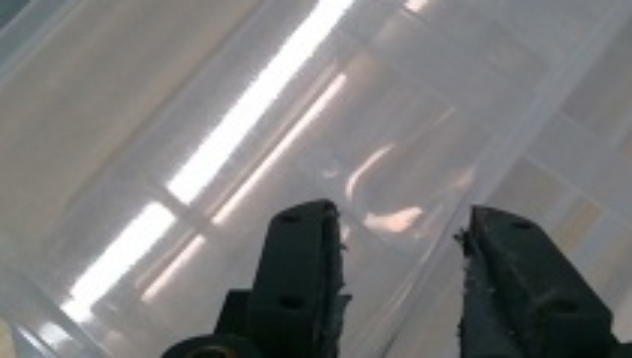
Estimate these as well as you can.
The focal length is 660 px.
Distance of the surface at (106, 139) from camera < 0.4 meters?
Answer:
yes
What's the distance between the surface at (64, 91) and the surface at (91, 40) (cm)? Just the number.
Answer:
2.7
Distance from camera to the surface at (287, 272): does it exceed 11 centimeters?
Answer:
no
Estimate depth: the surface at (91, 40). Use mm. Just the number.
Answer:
308
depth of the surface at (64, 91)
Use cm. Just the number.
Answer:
30.1
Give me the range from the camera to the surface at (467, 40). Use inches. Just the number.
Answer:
11.7
